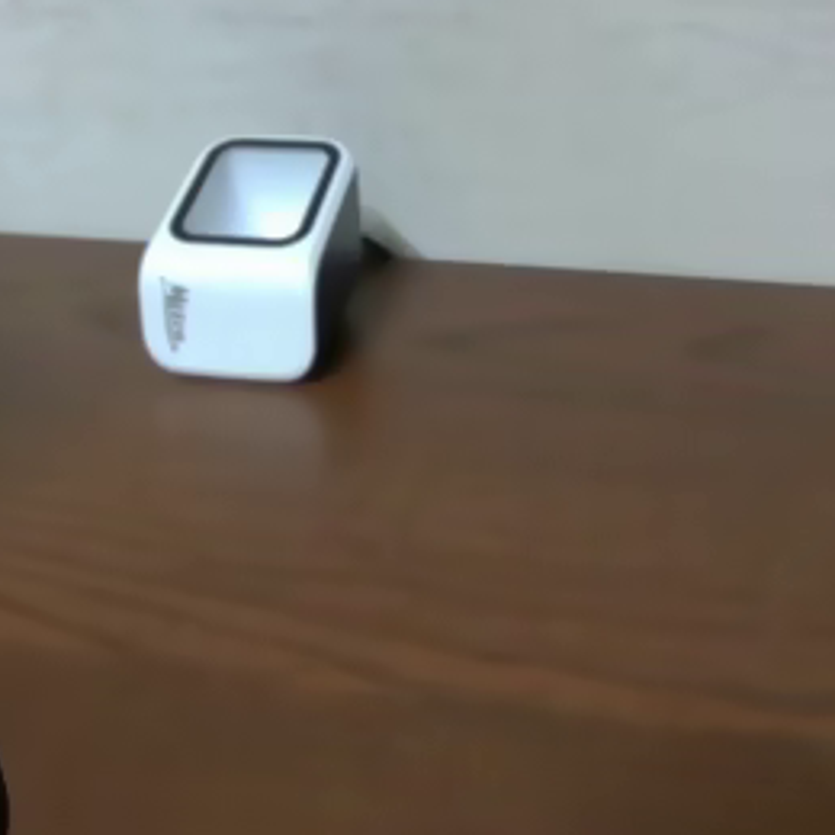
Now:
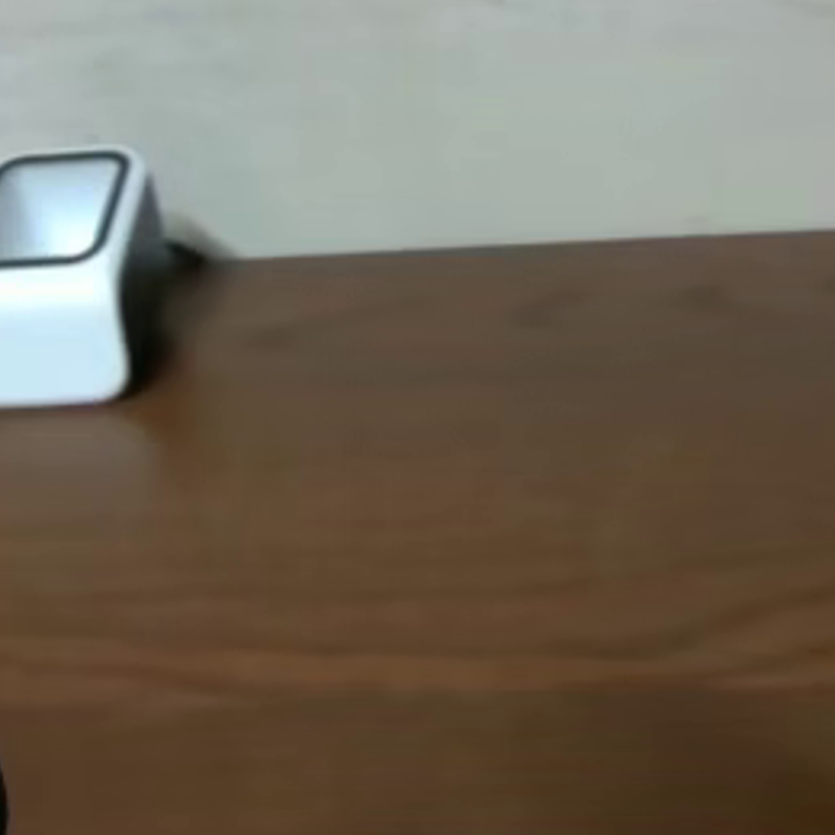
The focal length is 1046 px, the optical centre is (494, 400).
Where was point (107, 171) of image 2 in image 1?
[317, 162]
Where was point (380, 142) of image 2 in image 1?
[578, 161]
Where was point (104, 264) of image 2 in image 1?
[306, 251]
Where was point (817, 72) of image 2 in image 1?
out of view
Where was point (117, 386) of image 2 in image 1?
[302, 369]
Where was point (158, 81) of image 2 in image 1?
[373, 80]
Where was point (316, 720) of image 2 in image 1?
[473, 725]
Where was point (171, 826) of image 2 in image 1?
[328, 805]
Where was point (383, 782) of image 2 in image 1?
[536, 797]
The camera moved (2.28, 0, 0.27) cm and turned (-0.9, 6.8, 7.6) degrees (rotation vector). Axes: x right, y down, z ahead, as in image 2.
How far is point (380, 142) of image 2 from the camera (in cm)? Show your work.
Match in image 1: (578, 161)
Lens distortion: small
Corrected for the turn = (578, 161) rotated by (0.9, -6.8, -7.6) degrees = (421, 143)
Disparity in x = 421 - 380 = 41 px
Pixels from centre = 421 - 494 = -73 px
Depth = (focal length * move right - pixels from centre * move ahead) / disparity = (1046 * 2.28 - (-73) * 0.27) / 41 = (2384.88 - (-19.71)) / 41 = 2404.59 / 41 = 58.6 cm
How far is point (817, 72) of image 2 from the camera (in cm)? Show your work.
Match in image 1: out of view, so can't triangulate
Estimated depth: about 55.9 cm
